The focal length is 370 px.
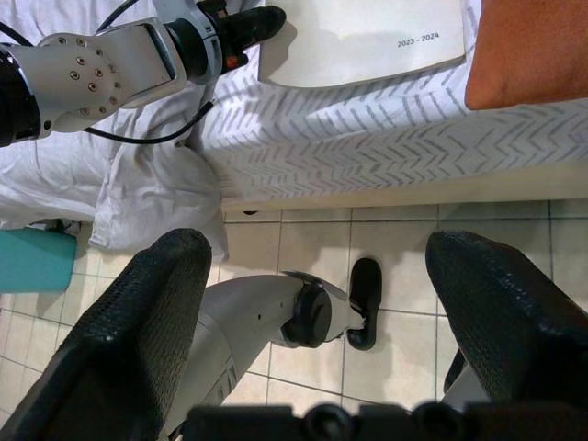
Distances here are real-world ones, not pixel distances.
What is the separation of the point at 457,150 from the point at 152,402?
15.23 inches

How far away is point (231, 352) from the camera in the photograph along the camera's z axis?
30.8 centimetres

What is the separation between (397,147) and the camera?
1.305ft

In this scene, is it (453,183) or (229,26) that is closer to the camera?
(229,26)

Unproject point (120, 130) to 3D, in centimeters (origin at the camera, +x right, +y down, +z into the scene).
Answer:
(-21.3, -10.5, 45.2)

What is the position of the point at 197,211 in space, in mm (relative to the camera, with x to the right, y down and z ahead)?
(-144, -8, 548)

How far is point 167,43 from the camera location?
0.913 ft

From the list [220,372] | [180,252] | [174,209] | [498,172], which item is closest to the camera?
[180,252]

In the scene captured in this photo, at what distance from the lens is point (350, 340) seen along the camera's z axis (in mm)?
726

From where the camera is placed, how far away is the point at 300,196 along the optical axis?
1.962ft

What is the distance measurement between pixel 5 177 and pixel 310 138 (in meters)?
0.72

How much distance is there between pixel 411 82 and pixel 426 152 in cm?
8.7

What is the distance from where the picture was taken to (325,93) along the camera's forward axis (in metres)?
0.38

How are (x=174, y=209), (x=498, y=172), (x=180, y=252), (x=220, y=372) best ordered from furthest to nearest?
(x=174, y=209) → (x=498, y=172) → (x=220, y=372) → (x=180, y=252)

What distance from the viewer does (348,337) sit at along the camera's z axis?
28.78 inches

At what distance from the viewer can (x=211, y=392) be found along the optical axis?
0.28m

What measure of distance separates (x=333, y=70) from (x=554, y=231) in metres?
0.48

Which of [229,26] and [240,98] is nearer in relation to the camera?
[229,26]

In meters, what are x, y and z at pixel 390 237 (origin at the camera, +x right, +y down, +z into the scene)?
(0.188, 0.040, 0.724)

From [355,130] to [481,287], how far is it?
1.070ft

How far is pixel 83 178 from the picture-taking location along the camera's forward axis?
65.1cm

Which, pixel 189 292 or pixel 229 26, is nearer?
pixel 189 292

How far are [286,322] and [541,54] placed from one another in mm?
335
